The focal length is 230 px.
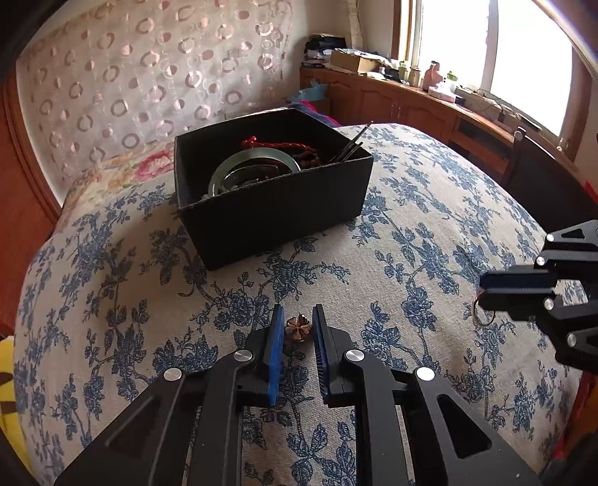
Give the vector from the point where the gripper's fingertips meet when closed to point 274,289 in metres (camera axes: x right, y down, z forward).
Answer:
(-0.015, -0.013, 0.011)

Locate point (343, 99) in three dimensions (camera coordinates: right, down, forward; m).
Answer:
(0.344, -1.190, 1.449)

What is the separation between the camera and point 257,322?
0.421ft

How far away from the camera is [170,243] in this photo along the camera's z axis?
16.6cm

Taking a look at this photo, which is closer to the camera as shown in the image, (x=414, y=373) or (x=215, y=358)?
(x=414, y=373)

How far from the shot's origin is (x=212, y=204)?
0.366 ft

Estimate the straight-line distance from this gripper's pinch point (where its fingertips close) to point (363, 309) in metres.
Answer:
0.040

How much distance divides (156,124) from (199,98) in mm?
409

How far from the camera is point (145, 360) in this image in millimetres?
107

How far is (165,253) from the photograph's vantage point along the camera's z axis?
0.522ft

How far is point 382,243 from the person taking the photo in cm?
16.6

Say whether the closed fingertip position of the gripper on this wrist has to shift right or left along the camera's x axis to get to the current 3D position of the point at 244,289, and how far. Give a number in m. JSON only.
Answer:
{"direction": "left", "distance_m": 0.034}

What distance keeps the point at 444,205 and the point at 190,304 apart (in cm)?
24.5

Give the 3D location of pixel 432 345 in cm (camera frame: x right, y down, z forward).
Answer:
(8.2, 5.6, 11.5)

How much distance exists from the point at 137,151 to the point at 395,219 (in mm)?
1337

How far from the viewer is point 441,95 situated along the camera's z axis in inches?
34.46

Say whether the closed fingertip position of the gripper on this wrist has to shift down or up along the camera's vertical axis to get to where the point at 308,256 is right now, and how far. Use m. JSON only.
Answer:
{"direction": "up", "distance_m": 0.033}

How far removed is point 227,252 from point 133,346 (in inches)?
3.59

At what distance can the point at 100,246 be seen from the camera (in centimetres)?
16.4

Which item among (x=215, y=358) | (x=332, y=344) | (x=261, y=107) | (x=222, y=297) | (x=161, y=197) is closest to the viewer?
(x=332, y=344)

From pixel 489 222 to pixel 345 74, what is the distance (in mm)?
1696

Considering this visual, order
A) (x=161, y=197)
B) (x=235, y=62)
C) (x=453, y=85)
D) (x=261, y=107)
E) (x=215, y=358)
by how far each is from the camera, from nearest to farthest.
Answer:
(x=215, y=358)
(x=161, y=197)
(x=453, y=85)
(x=235, y=62)
(x=261, y=107)

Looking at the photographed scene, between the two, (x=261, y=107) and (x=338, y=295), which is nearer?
(x=338, y=295)

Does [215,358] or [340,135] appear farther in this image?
[340,135]

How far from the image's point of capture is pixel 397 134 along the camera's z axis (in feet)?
1.028

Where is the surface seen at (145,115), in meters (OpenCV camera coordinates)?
(-1.204, -1.094, 1.265)

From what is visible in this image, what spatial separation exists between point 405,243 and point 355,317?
0.249 ft
